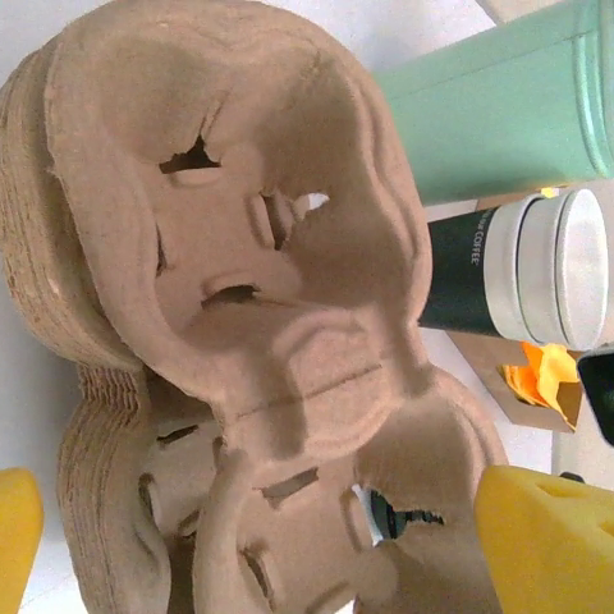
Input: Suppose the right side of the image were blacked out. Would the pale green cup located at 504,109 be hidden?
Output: yes
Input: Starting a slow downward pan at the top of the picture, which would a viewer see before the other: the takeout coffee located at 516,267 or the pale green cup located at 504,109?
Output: the pale green cup
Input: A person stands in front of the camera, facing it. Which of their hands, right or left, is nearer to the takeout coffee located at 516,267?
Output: left
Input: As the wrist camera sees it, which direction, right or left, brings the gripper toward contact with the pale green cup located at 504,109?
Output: right
